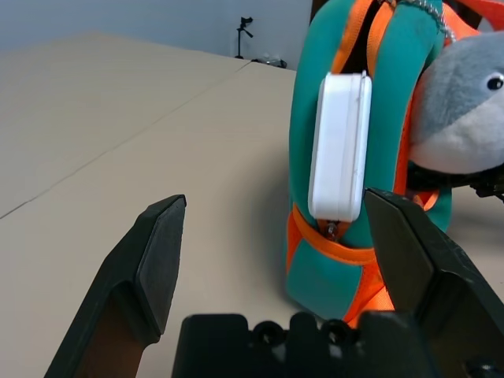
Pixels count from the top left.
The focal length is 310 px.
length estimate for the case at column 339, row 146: 87 millimetres
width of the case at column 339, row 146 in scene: 30 millimetres
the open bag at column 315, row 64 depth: 206 millimetres
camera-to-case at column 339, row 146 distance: 179 millimetres
